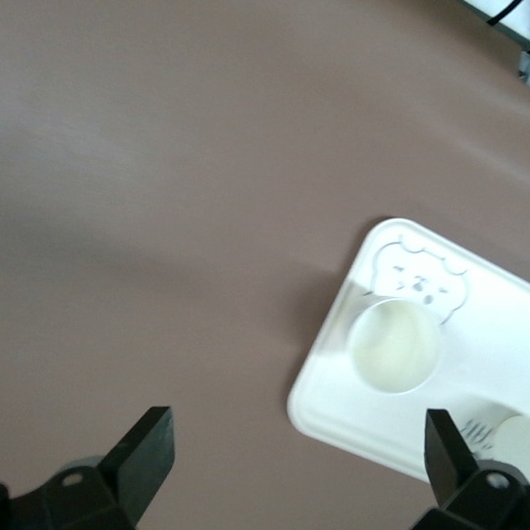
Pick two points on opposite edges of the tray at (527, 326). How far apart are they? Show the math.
Real size ≈ 22.5 cm
Edges: (406, 474), (507, 272)
Size in pixels = √((507 - 406)² + (474 - 272)²) = 226 px
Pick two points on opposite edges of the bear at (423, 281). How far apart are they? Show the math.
Real size ≈ 10.2 cm
Edges: (373, 258), (465, 301)
Size in pixels = √((465 - 373)² + (301 - 258)²) = 102 px
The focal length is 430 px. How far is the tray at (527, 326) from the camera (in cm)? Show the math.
Distance from the camera = focal length × real size / size in pixels = 430 × 22.5 / 226 = 42.8 cm
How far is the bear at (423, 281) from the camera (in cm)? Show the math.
Distance from the camera = focal length × real size / size in pixels = 430 × 10.2 / 102 = 43.0 cm
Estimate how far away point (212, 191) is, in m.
0.376
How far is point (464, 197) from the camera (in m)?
0.413
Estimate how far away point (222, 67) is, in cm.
36.8
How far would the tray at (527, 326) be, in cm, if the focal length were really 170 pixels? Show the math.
Distance from the camera = focal length × real size / size in pixels = 170 × 22.5 / 226 = 16.9 cm
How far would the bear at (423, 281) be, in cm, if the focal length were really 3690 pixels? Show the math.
Distance from the camera = focal length × real size / size in pixels = 3690 × 10.2 / 102 = 369.0 cm
